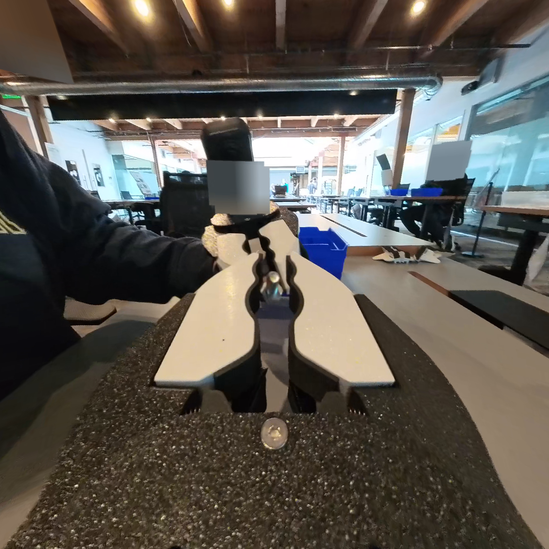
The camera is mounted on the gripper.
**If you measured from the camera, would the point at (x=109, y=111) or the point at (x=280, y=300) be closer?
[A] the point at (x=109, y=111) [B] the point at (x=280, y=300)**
B

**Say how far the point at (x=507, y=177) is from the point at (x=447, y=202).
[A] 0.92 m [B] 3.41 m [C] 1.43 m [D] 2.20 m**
D

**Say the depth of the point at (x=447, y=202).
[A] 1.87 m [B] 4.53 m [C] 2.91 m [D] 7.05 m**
C

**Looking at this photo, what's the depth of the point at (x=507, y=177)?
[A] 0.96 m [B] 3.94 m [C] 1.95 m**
B

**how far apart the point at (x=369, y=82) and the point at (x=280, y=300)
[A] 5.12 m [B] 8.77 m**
A

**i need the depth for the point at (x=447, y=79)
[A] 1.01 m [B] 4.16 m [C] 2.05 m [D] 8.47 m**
B

